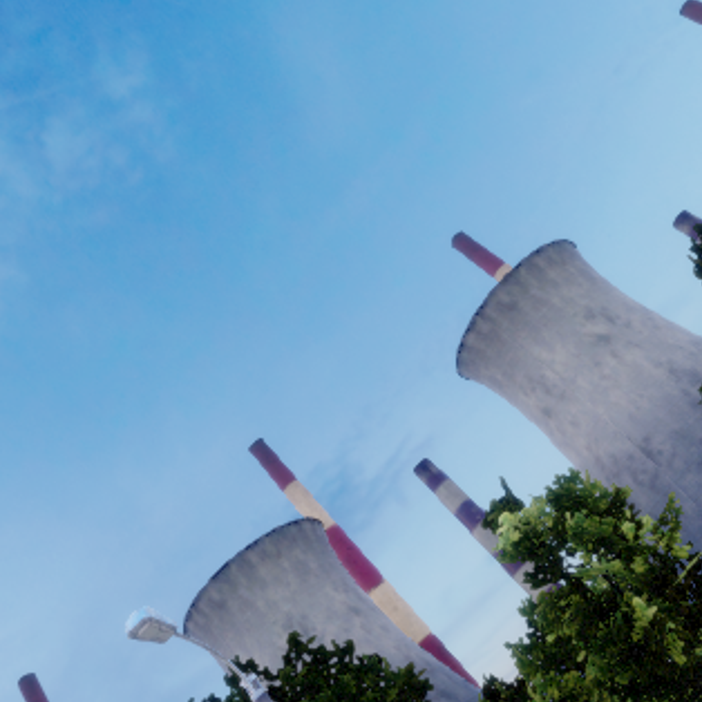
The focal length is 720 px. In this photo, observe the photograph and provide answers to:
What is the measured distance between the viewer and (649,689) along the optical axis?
40.4 ft

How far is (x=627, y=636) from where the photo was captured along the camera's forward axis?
12952mm

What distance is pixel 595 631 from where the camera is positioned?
1430 cm

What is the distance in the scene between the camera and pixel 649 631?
40.1ft

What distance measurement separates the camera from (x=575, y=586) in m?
15.1

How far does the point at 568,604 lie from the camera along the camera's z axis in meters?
14.6

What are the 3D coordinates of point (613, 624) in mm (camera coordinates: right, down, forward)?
(4753, 4978, 13282)

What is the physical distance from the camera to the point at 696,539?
77795mm

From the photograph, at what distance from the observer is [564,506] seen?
50.1 ft

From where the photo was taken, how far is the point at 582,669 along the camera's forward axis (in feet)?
60.9
